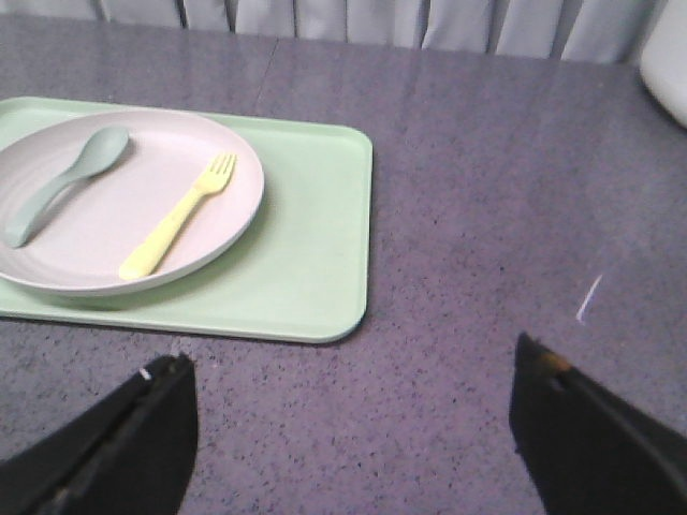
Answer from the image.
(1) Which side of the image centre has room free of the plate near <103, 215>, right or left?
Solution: right
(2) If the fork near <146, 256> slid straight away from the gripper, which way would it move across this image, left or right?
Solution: left
